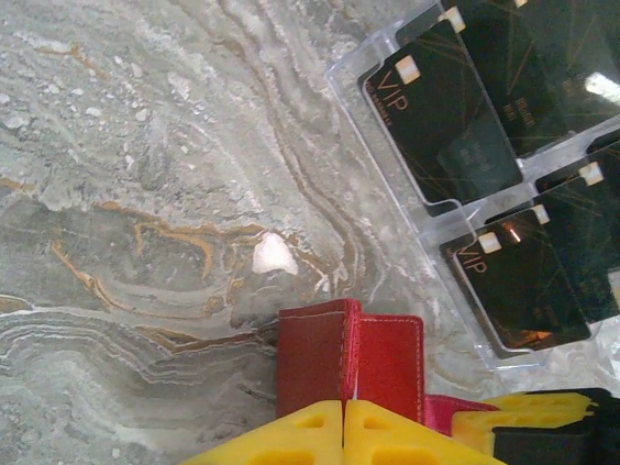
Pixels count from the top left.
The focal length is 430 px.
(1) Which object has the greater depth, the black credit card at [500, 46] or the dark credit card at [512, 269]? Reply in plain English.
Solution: Depth comparison of the black credit card at [500, 46] and the dark credit card at [512, 269]: the farther is the dark credit card.
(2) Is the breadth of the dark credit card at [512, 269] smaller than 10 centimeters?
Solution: yes
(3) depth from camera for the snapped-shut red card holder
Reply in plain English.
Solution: Along the camera's viewing axis, the snapped-shut red card holder is 11.4 centimeters out.
